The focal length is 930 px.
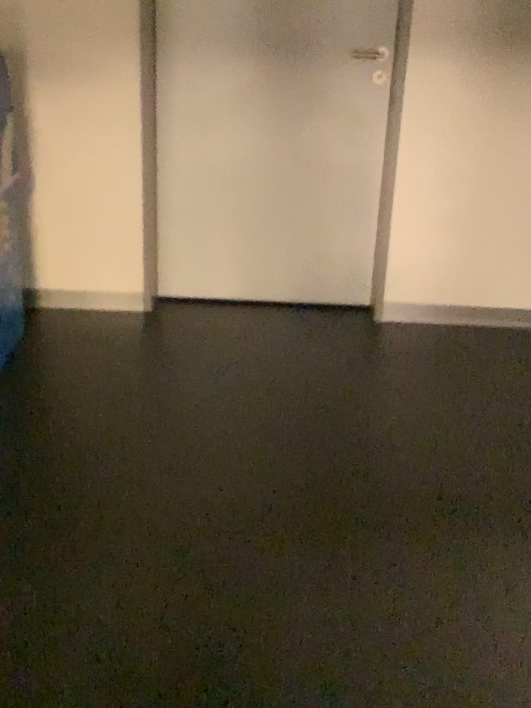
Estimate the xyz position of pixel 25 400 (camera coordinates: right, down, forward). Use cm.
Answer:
(-79, 15, 305)

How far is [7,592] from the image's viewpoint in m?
2.18

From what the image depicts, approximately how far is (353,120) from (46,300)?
1423 millimetres

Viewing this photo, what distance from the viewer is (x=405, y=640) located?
212cm

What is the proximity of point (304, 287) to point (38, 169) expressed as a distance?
1177 millimetres

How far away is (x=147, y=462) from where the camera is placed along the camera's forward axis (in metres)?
2.76

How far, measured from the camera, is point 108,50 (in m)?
3.33

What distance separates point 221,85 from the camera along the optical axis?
352 centimetres

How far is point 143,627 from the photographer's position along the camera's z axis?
2102 mm

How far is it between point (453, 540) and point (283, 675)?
0.68 m

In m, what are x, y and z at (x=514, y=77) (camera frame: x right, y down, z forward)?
(0.89, -0.99, 3.36)

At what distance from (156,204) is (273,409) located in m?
1.13

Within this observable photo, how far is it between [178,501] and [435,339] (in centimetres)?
144

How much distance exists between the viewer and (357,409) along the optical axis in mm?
3087

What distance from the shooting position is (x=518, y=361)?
3.46 meters

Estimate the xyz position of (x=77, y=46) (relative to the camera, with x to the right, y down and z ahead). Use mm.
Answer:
(-683, -1120, 3322)

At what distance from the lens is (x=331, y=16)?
11.1 ft

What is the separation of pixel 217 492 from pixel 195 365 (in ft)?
2.65
